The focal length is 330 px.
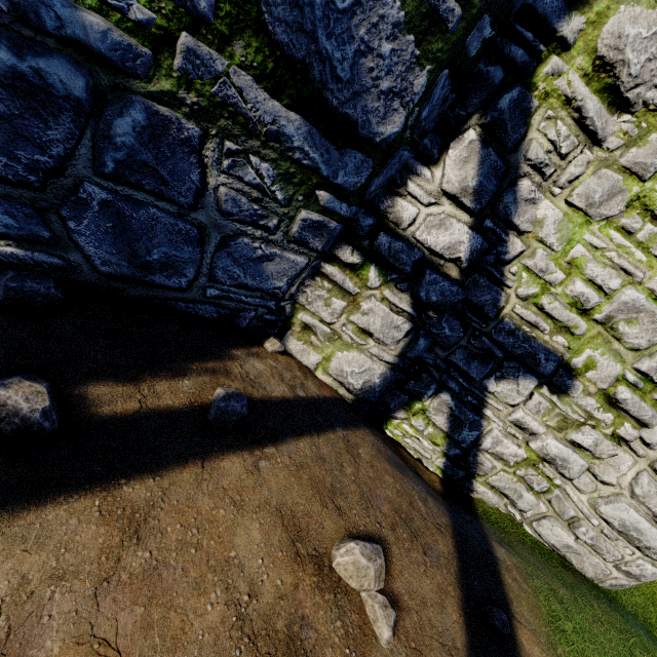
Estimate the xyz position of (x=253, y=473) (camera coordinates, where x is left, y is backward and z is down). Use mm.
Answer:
(500, -2178, 963)

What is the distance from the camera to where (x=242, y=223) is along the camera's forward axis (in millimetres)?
2729

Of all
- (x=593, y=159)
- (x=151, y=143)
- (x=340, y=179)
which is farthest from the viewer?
(x=593, y=159)

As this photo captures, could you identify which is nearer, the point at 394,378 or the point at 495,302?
the point at 495,302

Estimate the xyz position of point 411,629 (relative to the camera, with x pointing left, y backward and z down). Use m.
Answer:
(-0.50, -2.00, 1.83)

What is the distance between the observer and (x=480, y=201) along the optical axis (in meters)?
3.19

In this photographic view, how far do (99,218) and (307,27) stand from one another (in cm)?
182

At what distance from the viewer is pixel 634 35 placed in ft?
8.70

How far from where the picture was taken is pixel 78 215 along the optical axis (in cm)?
221

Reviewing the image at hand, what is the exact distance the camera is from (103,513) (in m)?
1.57

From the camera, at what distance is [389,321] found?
3.65m

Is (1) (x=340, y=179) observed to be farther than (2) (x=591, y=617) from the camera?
No

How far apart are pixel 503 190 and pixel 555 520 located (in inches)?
156

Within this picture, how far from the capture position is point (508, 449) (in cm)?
397

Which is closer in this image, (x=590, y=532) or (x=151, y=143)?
(x=151, y=143)

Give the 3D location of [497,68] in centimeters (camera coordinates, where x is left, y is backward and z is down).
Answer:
(-144, -281, -223)

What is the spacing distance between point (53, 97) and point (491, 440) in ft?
15.9

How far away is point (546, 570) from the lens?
3.49 meters

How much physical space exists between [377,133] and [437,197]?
97 centimetres

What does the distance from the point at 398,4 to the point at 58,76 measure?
200 centimetres

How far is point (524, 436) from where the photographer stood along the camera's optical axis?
156 inches

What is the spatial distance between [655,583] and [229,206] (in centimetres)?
739

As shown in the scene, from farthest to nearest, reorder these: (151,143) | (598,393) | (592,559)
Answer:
1. (592,559)
2. (598,393)
3. (151,143)
